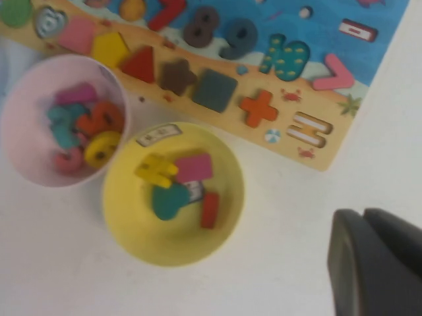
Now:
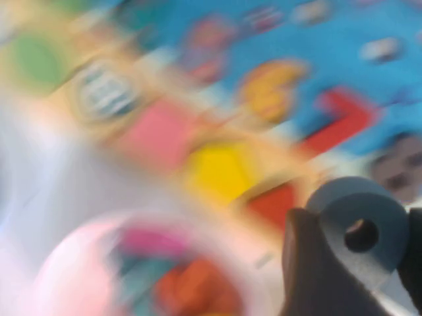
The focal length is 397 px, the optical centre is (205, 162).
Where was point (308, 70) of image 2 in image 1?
out of view
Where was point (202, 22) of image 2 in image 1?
out of view
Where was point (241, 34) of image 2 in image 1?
out of view
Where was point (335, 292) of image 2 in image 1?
on the gripper
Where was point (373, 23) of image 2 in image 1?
out of view
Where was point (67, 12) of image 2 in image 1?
out of view
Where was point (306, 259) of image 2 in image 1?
on the gripper
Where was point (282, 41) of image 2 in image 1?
out of view
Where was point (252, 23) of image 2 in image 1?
out of view
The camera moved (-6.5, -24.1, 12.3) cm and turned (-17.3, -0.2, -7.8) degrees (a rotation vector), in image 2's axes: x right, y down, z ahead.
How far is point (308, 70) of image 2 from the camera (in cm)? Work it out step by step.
Same point in image 1: out of view, so can't triangulate
Depth ≈ 20.1 cm
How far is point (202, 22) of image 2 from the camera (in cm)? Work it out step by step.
Same point in image 1: out of view, so can't triangulate
Depth ≈ 20.9 cm
